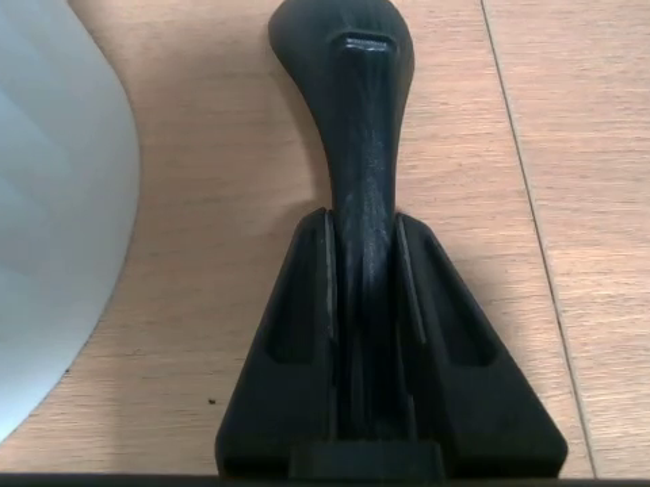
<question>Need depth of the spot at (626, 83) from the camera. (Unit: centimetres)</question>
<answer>The range from the camera to the spot at (626, 83) is 17.9 cm.</answer>
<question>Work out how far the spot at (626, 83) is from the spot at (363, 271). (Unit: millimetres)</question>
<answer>The spot at (626, 83) and the spot at (363, 271) are 148 mm apart.</answer>
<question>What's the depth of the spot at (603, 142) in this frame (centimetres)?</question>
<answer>From the viewpoint of this photo, the spot at (603, 142) is 16.9 cm away.</answer>
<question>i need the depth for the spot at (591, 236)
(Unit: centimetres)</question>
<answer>From the lens, the spot at (591, 236) is about 15.4 cm away.</answer>
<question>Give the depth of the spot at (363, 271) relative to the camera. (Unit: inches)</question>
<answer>From where the picture was taken, the spot at (363, 271) is about 4.6 in away.</answer>
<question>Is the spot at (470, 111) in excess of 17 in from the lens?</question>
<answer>no</answer>
